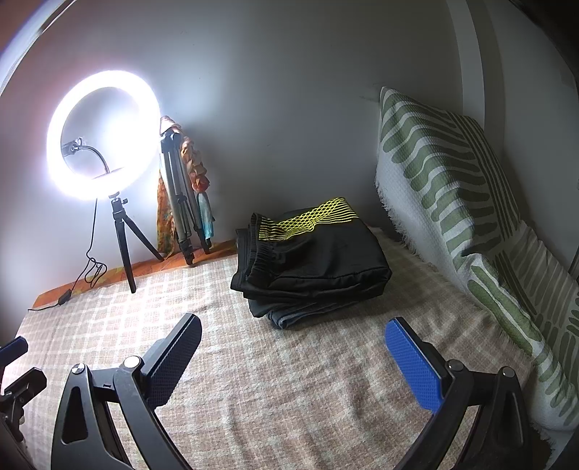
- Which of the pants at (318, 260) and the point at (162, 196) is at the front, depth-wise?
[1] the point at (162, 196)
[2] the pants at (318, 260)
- [2]
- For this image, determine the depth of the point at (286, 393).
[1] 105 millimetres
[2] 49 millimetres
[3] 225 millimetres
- [3]
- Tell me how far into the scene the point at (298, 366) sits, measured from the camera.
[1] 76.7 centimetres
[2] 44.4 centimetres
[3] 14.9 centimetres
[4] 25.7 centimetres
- [4]
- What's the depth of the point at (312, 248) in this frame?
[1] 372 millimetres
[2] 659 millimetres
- [1]
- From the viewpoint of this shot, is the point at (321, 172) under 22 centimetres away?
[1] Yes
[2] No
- [2]
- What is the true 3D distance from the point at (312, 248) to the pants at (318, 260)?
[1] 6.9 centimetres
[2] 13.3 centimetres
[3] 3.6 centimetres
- [3]
